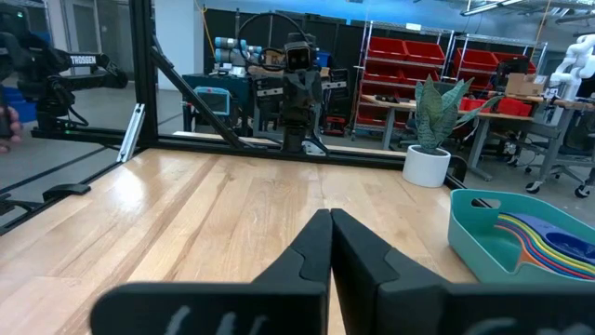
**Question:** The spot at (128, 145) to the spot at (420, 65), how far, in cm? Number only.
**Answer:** 413.5

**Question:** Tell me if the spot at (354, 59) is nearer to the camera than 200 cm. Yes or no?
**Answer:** no

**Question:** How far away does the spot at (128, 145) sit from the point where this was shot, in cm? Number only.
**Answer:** 65.1

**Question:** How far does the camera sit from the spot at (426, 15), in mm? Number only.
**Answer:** 4489

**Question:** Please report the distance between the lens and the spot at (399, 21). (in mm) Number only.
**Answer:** 4472

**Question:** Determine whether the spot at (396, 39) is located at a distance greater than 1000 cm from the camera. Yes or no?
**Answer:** no

